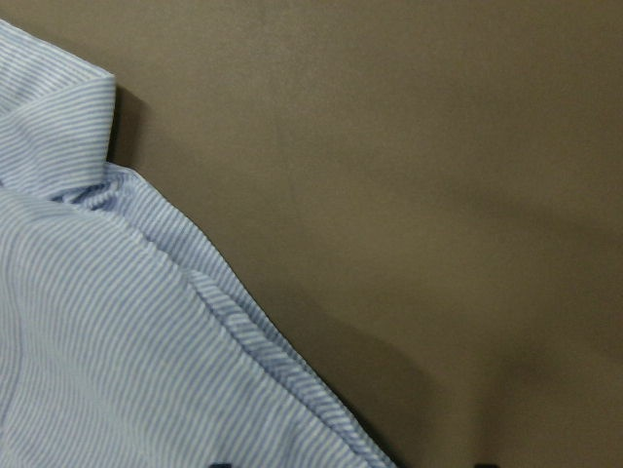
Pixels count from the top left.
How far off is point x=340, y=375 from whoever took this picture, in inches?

6.4 in

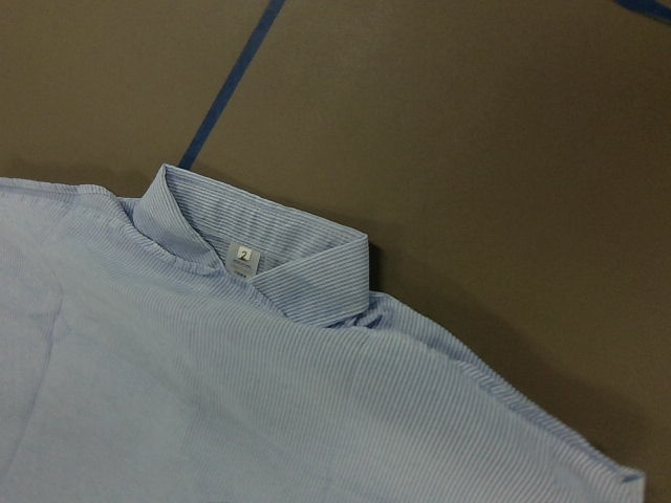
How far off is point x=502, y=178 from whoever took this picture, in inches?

11.2 in

